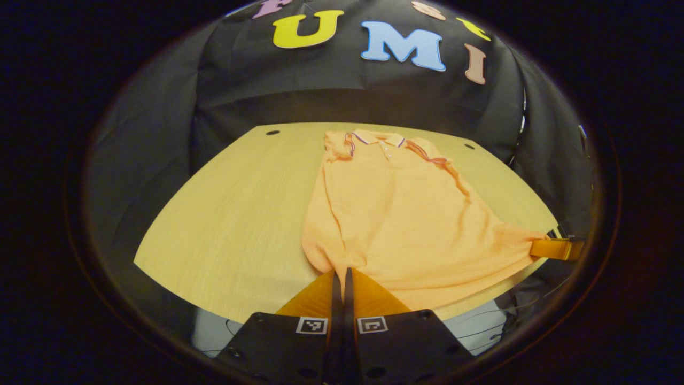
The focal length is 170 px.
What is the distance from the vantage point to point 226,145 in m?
0.789

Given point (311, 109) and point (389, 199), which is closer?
point (389, 199)

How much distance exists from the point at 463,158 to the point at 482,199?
275mm

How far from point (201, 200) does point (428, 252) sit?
43.3cm

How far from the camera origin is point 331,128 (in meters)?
0.637

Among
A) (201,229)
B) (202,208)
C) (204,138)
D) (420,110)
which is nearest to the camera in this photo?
(201,229)

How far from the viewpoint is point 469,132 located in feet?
2.177

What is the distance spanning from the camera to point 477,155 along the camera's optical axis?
0.526 metres

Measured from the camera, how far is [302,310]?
0.079 meters

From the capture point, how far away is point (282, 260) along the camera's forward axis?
19.6 cm

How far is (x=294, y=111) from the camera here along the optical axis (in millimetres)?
667

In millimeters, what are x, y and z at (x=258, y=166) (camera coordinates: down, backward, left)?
(-90, -387, 210)

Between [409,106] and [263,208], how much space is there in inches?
28.92

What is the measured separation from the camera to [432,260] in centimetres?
19.1

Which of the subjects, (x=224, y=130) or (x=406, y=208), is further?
(x=224, y=130)

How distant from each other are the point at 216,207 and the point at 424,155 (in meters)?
0.532

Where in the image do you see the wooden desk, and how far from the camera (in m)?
[235,213], 0.255 m

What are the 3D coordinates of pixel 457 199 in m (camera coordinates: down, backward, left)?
(0.004, -0.296, -0.239)

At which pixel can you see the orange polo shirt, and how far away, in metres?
[406,213], 0.268 metres
